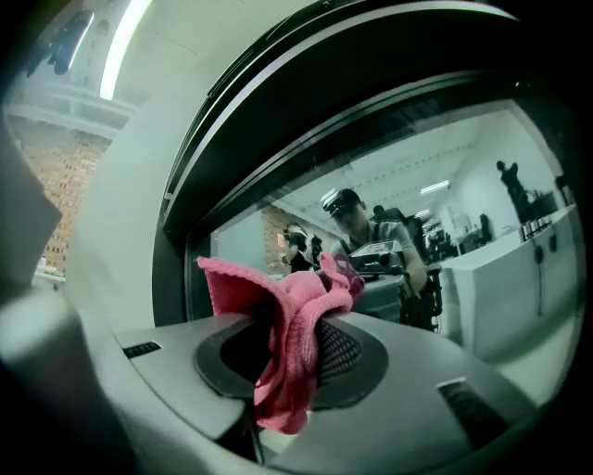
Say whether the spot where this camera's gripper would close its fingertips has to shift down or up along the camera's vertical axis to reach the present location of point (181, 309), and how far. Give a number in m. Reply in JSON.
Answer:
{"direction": "down", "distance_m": 0.159}

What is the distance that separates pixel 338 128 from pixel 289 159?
7.7cm

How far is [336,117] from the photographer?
12.6cm

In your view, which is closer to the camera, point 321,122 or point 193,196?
point 321,122

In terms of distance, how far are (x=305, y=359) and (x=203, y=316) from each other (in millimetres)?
435

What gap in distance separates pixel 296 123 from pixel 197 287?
47.9cm

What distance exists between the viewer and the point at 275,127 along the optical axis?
0.135m

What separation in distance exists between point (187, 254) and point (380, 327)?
1.617 feet

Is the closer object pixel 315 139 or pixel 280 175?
pixel 315 139

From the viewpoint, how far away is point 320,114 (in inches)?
4.85

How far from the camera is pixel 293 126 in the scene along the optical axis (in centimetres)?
13.6

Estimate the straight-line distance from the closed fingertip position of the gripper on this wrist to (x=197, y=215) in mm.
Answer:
304

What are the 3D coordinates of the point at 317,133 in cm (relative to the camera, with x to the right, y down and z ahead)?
(2.8, -12.5, 14.6)

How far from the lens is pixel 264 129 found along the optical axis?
135mm

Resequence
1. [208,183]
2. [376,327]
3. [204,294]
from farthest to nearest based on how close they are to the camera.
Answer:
1. [204,294]
2. [208,183]
3. [376,327]

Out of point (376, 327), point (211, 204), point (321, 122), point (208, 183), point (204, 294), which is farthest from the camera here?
point (204, 294)

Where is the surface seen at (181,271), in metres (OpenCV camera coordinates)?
(-0.340, 0.107, 0.347)

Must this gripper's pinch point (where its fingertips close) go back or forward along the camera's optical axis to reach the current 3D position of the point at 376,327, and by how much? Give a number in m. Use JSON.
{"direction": "back", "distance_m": 0.044}

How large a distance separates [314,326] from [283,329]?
2.0 cm

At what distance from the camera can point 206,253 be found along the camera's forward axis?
0.428 metres

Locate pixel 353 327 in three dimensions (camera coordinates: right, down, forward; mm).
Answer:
(33, 51, 66)

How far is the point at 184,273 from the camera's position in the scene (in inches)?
13.85

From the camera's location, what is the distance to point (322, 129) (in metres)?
0.142

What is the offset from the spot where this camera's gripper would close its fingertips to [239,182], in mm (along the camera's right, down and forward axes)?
(-84, -142, 108)

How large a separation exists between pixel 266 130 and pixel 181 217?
0.970 feet

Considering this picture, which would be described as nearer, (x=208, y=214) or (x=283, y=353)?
(x=283, y=353)

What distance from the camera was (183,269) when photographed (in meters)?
0.356
